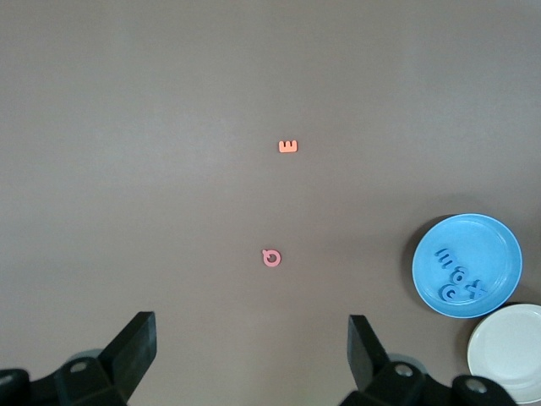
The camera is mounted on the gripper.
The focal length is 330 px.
From where the picture was taken, the spot at pixel column 336, row 286 is about 0.634m away.
Looking through the camera, the spot at pixel column 70, row 183 is about 0.630m away.
The direct distance between the spot at pixel column 433, row 230 and the blue plate at column 501, row 240 works out to 0.133m.
The actual distance between the spot at pixel column 336, row 286 and the spot at pixel column 212, row 363 is close to 0.297m.
In this image, the depth of the blue plate at column 501, row 240 is roughly 0.599m.
The distance from the spot at pixel column 218, row 276 to the spot at pixel column 141, row 104 is 0.355m.
From the spot at pixel column 100, row 44 to the spot at pixel column 70, row 183 it is 0.265m.
The camera is separated from the spot at pixel column 433, row 230 by 0.591m.
